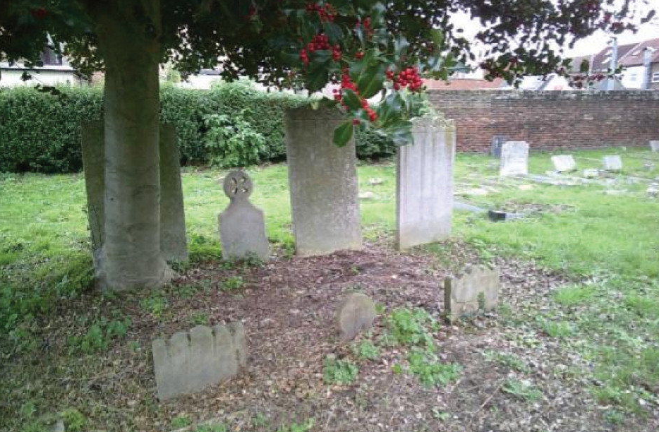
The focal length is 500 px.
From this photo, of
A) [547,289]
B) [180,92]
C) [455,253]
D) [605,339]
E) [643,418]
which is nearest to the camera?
[643,418]

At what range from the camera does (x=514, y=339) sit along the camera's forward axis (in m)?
3.73

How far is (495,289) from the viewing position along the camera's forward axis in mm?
4099

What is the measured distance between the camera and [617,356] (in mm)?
3528

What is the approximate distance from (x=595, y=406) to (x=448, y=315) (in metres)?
1.18

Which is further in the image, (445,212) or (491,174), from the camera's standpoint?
(491,174)

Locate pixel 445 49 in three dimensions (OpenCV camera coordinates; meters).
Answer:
(0.77, -1.11, 3.31)

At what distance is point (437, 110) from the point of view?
52.6 ft

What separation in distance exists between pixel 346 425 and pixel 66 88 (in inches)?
471

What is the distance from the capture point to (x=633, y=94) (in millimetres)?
18412

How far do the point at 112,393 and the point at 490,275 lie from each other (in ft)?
9.36

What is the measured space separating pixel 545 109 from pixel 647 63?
19.4m

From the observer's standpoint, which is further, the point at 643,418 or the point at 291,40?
the point at 643,418

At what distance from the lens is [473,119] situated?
16.8m

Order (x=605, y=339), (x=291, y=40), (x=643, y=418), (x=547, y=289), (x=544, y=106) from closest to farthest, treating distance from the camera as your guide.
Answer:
(x=291, y=40)
(x=643, y=418)
(x=605, y=339)
(x=547, y=289)
(x=544, y=106)

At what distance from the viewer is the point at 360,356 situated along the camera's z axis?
10.9 feet

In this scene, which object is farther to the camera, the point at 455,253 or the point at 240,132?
the point at 240,132

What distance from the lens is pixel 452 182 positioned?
6406 millimetres

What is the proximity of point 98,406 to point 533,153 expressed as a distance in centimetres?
1676

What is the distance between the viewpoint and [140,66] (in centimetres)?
369

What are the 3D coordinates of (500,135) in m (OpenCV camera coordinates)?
(5.86, -2.75, 17.06)

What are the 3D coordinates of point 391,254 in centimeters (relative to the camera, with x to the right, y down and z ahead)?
(72, 45, 581)

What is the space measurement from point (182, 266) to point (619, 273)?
456cm
